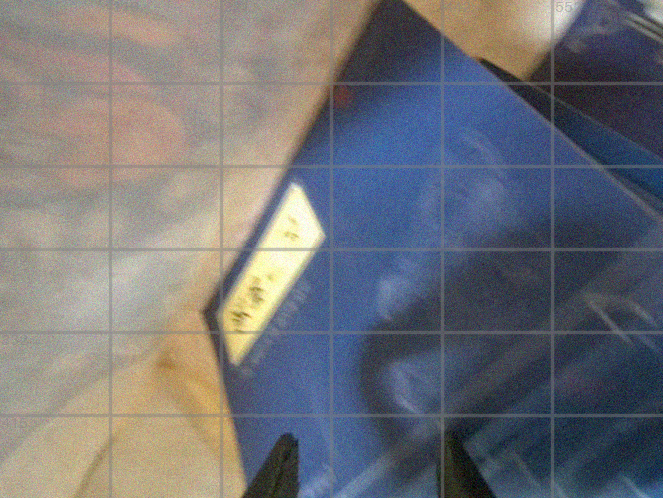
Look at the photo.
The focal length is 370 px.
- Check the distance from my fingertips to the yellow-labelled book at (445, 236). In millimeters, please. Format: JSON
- {"estimate_mm": 58}
